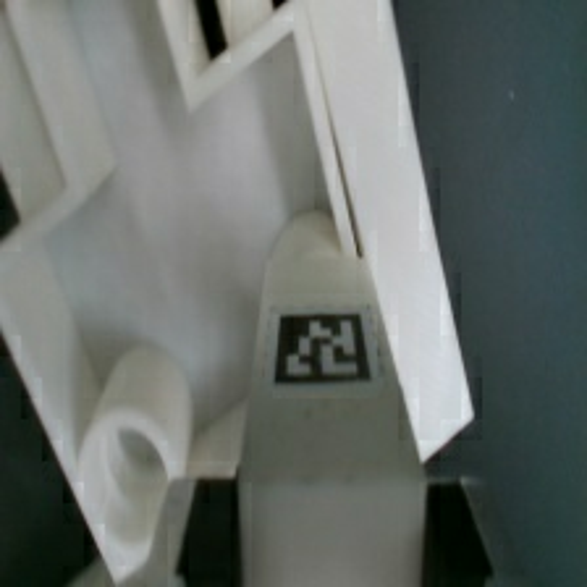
How far is the tagged post @ [323, 341] from me, looking through this camera? (in centimetres)
=> Approx. 9 cm.
depth of the spot at pixel [496, 273] relative to the spot at pixel [56, 349], how much more
(in centimetres)
=> Approx. 2 cm.
Give me the range from the camera to the spot at pixel [17, 292]. (in centimetres)
=> Approx. 13 cm.
